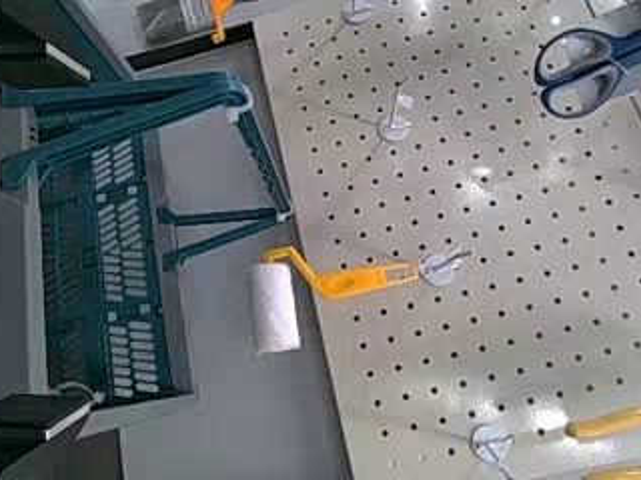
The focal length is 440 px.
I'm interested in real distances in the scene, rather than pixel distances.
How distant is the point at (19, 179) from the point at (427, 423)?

roughly 39.9 centimetres

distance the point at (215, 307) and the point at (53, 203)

That's roughly 20.7 centimetres.

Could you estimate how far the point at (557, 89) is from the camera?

38.3 centimetres from the camera.

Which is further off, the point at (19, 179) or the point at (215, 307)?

The point at (215, 307), it's more distant.

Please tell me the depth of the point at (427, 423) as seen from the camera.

The point at (427, 423) sits about 43.0 centimetres away.

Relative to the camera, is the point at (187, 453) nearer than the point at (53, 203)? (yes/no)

no

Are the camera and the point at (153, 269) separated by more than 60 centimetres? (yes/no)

no

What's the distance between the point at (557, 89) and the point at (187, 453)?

Looks like 52.3 centimetres.

